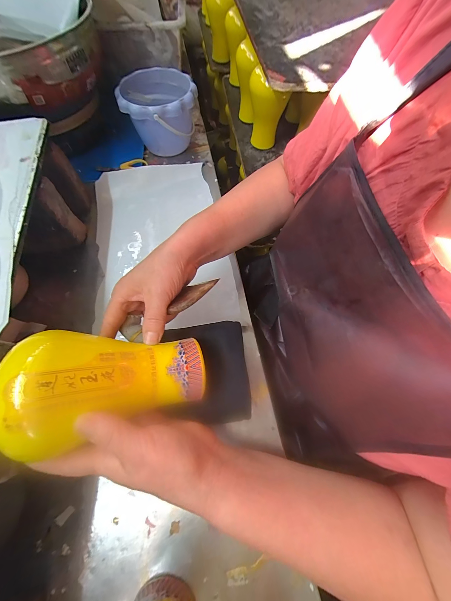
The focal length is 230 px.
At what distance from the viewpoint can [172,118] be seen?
1.431 feet

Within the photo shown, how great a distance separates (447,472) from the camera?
17.2 cm

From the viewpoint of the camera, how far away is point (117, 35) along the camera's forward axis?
51.9 centimetres

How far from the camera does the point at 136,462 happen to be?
0.18 meters

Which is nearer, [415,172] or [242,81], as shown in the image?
[415,172]

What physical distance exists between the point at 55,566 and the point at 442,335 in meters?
0.44

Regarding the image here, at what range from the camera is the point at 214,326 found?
31.4 centimetres

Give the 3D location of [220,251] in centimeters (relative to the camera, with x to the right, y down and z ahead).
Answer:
(-0.7, -6.6, 30.9)

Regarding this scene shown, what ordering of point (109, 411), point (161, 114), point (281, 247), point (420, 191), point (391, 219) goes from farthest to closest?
point (161, 114) > point (281, 247) > point (109, 411) > point (391, 219) > point (420, 191)

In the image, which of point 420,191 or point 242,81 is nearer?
point 420,191

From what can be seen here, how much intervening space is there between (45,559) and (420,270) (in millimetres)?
463

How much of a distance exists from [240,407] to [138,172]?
0.50 m

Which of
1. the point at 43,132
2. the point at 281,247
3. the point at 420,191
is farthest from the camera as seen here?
the point at 43,132

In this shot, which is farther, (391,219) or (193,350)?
(193,350)

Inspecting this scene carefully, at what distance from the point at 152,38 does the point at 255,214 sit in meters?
0.62

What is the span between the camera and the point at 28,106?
38.3 centimetres

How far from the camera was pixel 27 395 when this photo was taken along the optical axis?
166 millimetres

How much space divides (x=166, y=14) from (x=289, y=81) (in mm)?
863

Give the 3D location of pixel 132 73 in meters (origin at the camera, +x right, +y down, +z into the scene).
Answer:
(-0.195, -0.478, 0.472)

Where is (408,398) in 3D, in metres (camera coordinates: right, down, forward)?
(0.136, 0.073, 0.174)

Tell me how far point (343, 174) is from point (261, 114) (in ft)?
1.86

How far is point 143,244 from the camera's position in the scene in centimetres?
42.7

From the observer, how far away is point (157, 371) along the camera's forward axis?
0.738 ft
